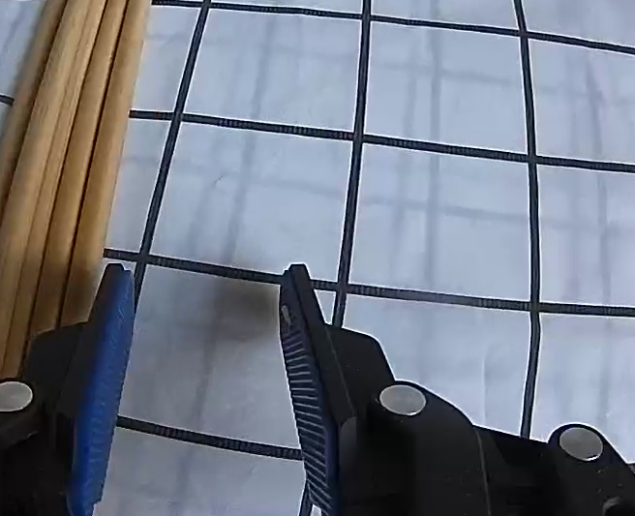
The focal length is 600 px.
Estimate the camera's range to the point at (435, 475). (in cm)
About 7.2 cm
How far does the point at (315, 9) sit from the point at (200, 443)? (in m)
About 0.119 m
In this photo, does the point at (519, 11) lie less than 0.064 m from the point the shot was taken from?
Nope
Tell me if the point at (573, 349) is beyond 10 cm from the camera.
Yep
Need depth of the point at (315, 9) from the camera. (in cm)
About 15.9 cm
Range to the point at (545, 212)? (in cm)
About 14.3 cm
